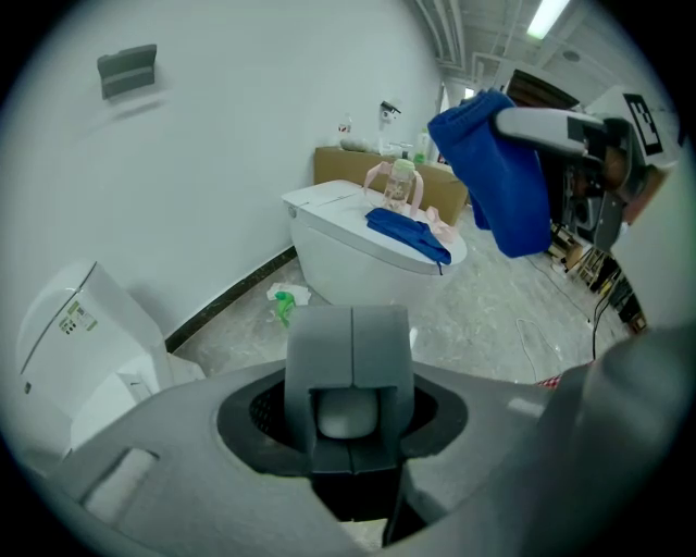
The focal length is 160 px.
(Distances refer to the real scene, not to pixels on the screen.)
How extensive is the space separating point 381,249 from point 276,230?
0.71m

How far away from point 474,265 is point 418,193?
3.567 feet

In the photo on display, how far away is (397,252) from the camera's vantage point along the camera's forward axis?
0.42 meters

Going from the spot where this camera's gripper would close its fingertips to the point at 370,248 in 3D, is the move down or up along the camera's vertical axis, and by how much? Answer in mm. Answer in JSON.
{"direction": "up", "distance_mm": 128}

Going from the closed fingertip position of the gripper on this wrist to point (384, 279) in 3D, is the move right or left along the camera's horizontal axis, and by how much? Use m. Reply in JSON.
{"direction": "right", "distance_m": 0.120}

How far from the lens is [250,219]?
0.73 m

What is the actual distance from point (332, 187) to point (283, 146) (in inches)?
13.46

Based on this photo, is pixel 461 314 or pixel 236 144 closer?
pixel 236 144

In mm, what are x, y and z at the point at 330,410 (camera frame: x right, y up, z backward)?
(-7, -71, -71)

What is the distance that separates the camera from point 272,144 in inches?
24.26

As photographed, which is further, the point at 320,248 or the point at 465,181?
the point at 320,248

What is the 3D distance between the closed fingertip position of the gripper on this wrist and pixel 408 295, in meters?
0.45

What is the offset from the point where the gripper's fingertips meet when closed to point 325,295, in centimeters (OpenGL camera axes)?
(-10.2, -5.5, -74.3)

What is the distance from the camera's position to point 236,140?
0.48 meters

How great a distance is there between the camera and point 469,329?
2.474ft

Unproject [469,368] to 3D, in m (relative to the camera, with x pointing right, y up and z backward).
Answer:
(0.600, -0.448, -0.607)

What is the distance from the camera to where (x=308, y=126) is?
0.70 meters

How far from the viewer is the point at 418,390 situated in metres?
0.07

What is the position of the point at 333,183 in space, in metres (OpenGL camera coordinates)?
(-0.052, 0.464, -0.768)

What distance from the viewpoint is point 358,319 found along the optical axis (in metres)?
0.08

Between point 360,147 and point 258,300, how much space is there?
1.02 m

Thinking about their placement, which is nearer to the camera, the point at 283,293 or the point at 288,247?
the point at 283,293

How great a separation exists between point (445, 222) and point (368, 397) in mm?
751

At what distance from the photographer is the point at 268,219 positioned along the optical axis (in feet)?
2.69

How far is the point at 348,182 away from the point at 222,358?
1.08 meters

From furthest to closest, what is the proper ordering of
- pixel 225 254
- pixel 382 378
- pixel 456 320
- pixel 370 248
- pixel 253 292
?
pixel 253 292, pixel 456 320, pixel 225 254, pixel 370 248, pixel 382 378

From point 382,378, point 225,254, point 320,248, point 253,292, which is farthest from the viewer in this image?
point 253,292
